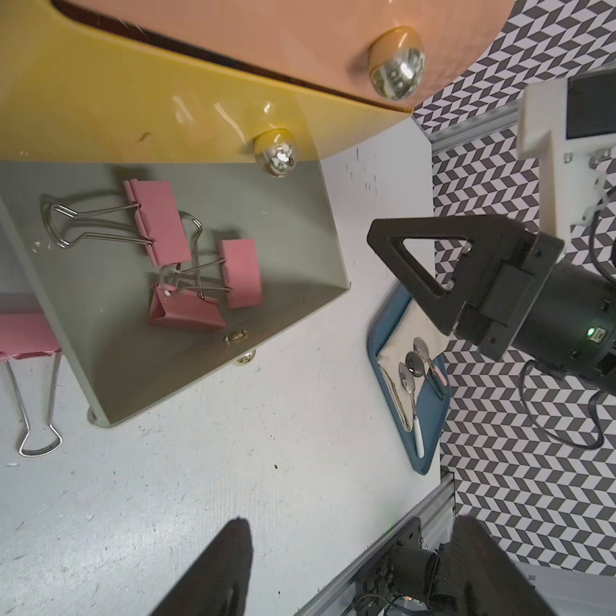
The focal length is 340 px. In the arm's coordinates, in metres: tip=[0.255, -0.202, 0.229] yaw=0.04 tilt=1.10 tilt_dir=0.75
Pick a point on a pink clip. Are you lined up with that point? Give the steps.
Pink clip: at (157, 214)
Where the gripper would land if lowered vertically: (334, 525)
Gap right in the image ≈ 0.034 m, ignoring height (the point only appears left of the landing spot because of the viewpoint)
Gap up in the image ≈ 0.145 m
Image right, in the arm's axes = (cos(yaw), sin(yaw)) = (cos(0.04), sin(0.04)) = (0.999, 0.040)
Image up, in the arm's axes = (-sin(yaw), cos(yaw)) = (-0.040, 0.999)
Move = gap right · image right + gap up · image up = 0.034 · (0.999, 0.040) + 0.145 · (-0.040, 0.999) = (0.028, 0.146) m
Target = tip + move = (0.255, -0.202) + (0.028, 0.146) = (0.283, -0.056) m
Distance to move = √(0.028² + 0.146²) = 0.149 m
Lined up (within 0.02 m)? 0.149 ≥ 0.02, so no
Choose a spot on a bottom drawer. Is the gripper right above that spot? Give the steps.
Bottom drawer: at (287, 227)
Where the gripper would land if lowered vertically: (334, 525)
Gap right in the image ≈ 0.132 m, ignoring height (the point only appears left of the landing spot because of the viewpoint)
Gap up in the image ≈ 0.163 m
Image right, in the arm's axes = (cos(yaw), sin(yaw)) = (cos(0.04), sin(0.04)) = (0.999, 0.040)
Image up, in the arm's axes = (-sin(yaw), cos(yaw)) = (-0.040, 0.999)
Move = gap right · image right + gap up · image up = 0.132 · (0.999, 0.040) + 0.163 · (-0.040, 0.999) = (0.125, 0.168) m
Target = tip + move = (0.255, -0.202) + (0.125, 0.168) = (0.380, -0.034) m
Distance to move = √(0.125² + 0.168²) = 0.209 m
Lined up (within 0.02 m)? 0.209 ≥ 0.02, so no
